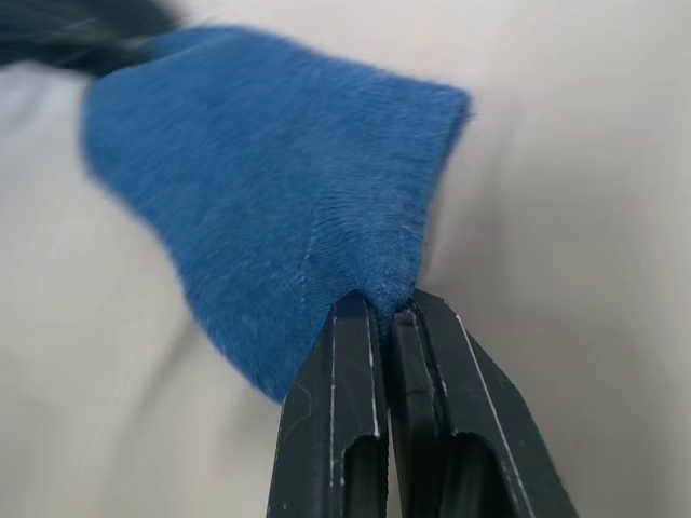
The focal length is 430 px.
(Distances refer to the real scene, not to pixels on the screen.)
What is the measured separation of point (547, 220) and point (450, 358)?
4.9cm

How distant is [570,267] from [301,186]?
0.065 meters

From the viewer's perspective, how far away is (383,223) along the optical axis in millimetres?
95

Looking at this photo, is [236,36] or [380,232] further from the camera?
[236,36]

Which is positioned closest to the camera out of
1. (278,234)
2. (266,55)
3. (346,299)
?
(346,299)

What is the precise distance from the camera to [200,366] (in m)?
0.110

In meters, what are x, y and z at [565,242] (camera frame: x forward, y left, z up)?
(0.095, -0.050, 0.004)

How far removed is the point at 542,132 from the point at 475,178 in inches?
0.83

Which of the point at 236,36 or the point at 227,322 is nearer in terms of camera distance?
the point at 227,322

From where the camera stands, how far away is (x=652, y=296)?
3.40 inches

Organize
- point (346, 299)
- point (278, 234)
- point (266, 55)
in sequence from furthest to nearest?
point (266, 55) > point (278, 234) > point (346, 299)

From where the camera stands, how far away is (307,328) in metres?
0.095

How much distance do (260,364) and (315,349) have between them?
3.3 cm

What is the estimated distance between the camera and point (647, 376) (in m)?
0.081

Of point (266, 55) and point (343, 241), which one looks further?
point (266, 55)

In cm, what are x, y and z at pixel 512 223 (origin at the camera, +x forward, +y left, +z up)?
(9.7, -3.9, 0.8)

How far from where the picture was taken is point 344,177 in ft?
0.340

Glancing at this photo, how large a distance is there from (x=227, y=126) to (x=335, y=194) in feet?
0.148

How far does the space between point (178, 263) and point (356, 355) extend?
0.066 m

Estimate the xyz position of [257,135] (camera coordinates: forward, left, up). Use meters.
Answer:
(0.120, 0.023, 0.035)

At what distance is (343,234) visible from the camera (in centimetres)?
9.7

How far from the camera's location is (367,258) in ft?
0.300

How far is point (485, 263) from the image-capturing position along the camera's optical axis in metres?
0.094
